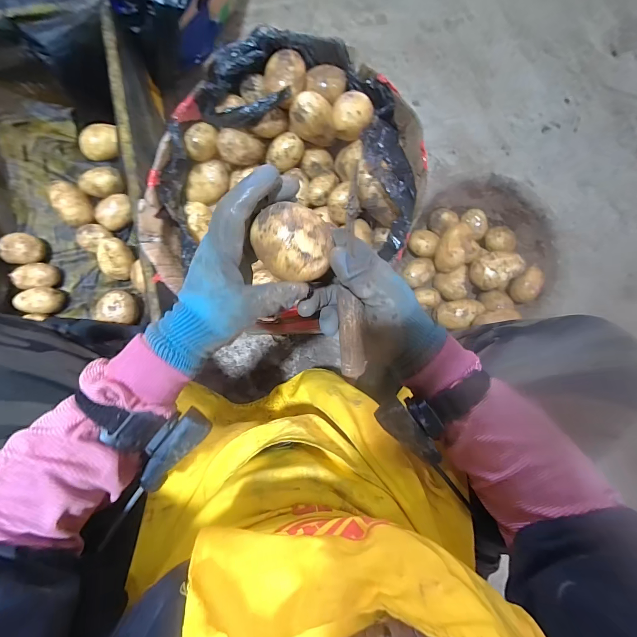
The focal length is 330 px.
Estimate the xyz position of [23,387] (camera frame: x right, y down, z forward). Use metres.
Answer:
(-0.276, 0.065, 0.310)

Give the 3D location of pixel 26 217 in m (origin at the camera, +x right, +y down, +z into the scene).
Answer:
(-0.659, -0.228, 0.750)

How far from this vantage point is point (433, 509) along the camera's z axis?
35.9 centimetres

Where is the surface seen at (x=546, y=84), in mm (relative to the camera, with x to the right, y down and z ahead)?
(604, -619, 879)

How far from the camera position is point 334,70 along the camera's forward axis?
21.87 inches

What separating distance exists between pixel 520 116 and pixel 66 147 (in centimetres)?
111.6

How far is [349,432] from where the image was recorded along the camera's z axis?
0.417m

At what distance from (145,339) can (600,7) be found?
1517 millimetres

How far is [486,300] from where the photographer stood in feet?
2.461

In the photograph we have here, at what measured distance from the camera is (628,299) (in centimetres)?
91.3

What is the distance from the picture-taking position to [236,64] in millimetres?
524

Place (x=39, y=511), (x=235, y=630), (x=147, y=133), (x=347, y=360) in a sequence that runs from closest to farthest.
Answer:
(x=235, y=630) → (x=39, y=511) → (x=347, y=360) → (x=147, y=133)

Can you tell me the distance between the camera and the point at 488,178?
0.708m

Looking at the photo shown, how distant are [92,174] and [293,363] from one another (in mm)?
592

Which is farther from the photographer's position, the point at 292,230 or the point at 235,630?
the point at 292,230

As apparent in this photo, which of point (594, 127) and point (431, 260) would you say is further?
point (594, 127)

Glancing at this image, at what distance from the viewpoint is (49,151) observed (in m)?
0.756

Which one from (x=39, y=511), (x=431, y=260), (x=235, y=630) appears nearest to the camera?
(x=235, y=630)

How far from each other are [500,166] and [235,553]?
98.7cm

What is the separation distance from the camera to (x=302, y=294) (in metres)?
0.294

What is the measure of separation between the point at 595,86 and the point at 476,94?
1.149 ft

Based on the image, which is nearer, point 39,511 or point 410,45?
point 39,511

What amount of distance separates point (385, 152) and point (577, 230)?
67.3 cm
